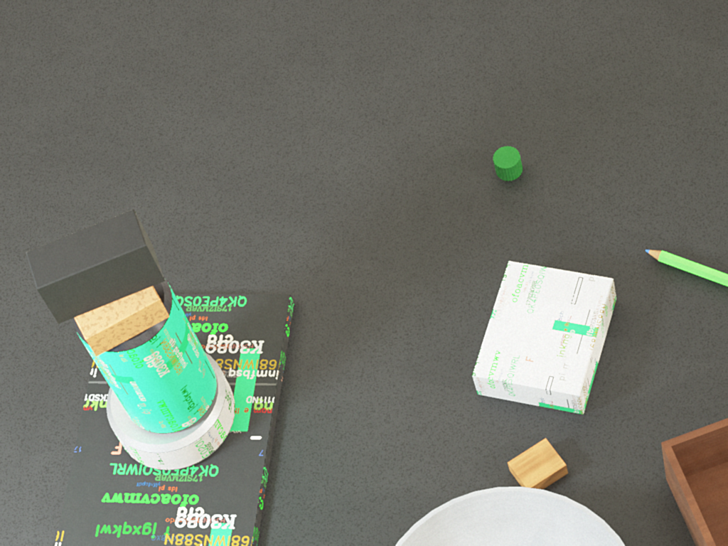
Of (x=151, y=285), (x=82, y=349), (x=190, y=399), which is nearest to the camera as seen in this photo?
(x=151, y=285)

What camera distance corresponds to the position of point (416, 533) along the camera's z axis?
50.71 inches

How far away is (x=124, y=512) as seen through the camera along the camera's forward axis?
4.506 ft

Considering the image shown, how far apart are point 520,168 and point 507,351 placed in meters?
0.168

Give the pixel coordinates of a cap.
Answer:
(507, 163)

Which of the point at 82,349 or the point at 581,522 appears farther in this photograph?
the point at 82,349

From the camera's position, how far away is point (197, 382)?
4.366ft

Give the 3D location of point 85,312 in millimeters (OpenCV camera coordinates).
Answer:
(-174, 25, 1245)

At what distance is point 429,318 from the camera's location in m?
1.420

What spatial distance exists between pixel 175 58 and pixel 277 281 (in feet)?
0.774

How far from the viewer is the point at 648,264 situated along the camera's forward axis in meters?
1.409

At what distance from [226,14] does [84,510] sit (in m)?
0.442

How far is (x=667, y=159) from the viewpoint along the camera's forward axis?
1452 mm

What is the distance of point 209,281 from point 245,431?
13.8 cm

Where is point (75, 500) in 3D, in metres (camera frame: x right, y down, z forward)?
(-0.200, 0.158, 1.385)

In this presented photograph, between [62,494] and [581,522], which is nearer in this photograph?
[581,522]

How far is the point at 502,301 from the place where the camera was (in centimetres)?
138.2

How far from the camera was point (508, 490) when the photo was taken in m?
1.288
